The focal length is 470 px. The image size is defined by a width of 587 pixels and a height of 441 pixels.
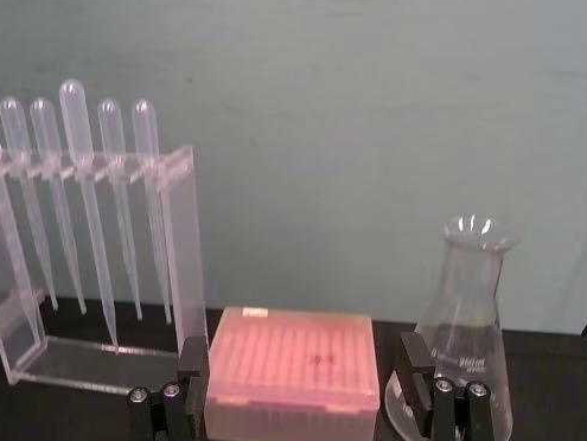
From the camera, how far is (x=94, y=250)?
320 millimetres

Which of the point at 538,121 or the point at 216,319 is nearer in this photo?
the point at 216,319

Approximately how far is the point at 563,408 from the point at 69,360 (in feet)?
1.278

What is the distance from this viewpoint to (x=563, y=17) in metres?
0.602

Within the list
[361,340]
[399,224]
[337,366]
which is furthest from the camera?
[399,224]

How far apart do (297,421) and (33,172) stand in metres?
0.235

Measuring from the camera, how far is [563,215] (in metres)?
0.718

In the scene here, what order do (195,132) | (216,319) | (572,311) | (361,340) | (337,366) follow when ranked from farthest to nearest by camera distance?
(572,311) → (195,132) → (216,319) → (361,340) → (337,366)

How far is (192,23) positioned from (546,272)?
65.8 cm

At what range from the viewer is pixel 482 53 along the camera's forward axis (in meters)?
0.626

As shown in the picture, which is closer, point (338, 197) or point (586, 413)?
point (586, 413)

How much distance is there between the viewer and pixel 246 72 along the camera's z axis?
0.653 meters

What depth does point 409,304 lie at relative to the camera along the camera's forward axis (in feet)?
2.622

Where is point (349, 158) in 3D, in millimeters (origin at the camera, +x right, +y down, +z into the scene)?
(82, -93, 698)

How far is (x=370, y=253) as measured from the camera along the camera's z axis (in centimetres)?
76.4

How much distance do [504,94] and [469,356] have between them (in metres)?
0.473

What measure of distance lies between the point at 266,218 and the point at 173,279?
1.480 ft

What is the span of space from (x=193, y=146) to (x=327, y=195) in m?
0.218

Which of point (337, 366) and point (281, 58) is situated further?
point (281, 58)

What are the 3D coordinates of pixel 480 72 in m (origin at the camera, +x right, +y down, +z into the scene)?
(0.253, -0.200, 0.637)

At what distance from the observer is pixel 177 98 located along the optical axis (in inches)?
26.54

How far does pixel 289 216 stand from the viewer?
2.442 feet

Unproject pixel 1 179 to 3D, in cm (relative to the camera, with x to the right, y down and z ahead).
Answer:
(-20.3, -2.8, 31.1)
